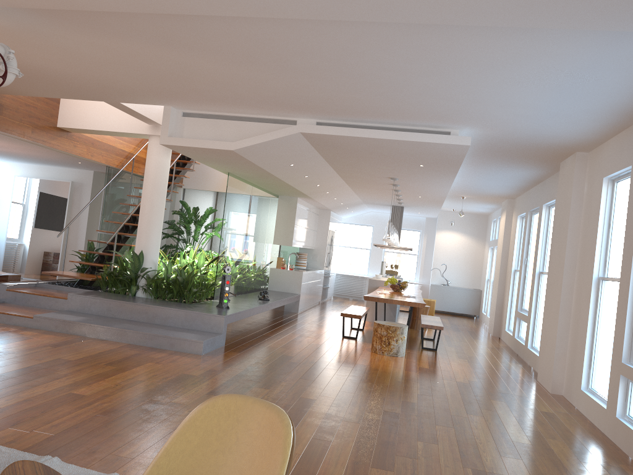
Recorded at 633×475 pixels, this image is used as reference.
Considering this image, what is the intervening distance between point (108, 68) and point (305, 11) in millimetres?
2661

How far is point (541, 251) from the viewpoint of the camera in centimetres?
809

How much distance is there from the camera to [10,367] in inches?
181

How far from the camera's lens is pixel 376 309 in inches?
321

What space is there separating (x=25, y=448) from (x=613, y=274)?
5.04 m

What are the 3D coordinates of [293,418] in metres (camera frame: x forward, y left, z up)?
(4.13, 0.17, -1.36)

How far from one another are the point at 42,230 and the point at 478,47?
33.4 feet

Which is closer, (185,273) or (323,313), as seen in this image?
(185,273)

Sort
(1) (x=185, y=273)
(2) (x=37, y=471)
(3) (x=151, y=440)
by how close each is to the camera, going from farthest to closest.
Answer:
(1) (x=185, y=273) → (3) (x=151, y=440) → (2) (x=37, y=471)

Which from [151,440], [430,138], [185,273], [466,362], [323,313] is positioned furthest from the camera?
[323,313]

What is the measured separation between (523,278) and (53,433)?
25.4 ft

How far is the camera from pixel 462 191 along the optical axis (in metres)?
10.5

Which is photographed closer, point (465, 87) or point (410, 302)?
point (465, 87)

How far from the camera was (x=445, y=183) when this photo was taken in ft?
27.7

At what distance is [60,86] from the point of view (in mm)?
5924

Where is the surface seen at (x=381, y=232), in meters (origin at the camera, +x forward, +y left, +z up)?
(15.64, -1.84, 0.15)

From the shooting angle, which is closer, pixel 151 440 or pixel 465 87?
pixel 151 440

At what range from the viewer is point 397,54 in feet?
12.6

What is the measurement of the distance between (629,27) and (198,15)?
8.29ft

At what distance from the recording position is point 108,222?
31.1ft

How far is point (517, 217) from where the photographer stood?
10151 mm

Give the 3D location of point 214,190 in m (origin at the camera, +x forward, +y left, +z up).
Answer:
(11.81, 2.19, 1.02)

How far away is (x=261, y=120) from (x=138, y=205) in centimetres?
321
